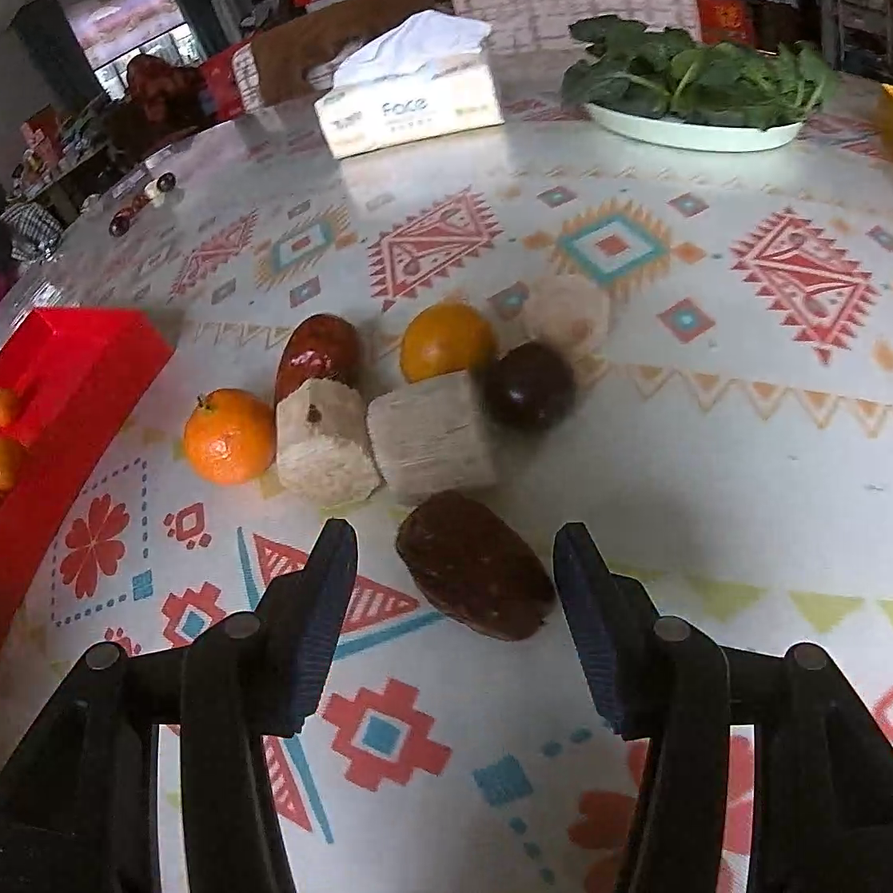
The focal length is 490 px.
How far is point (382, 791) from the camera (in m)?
0.098
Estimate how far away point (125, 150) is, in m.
2.530
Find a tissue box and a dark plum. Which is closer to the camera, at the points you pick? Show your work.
Tissue box: at (408, 93), depth ≈ 30.7 cm
Dark plum: at (530, 384), depth ≈ 14.3 cm
Depths: 14.3 < 30.7
Closer to the camera: dark plum
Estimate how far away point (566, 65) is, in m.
0.416
